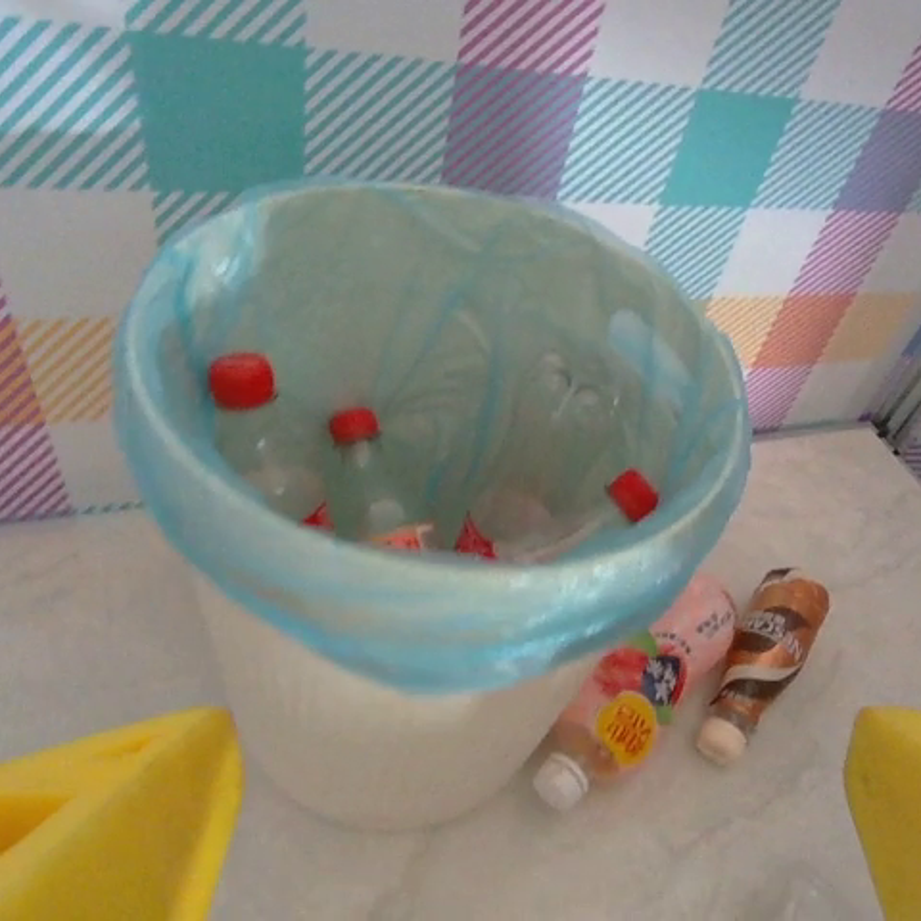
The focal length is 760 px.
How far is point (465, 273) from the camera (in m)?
0.446
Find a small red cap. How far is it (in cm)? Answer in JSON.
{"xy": [238, 375], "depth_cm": 36.2}
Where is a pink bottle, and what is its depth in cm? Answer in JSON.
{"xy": [607, 733], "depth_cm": 47.0}
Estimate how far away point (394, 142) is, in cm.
46.9
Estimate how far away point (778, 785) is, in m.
0.536
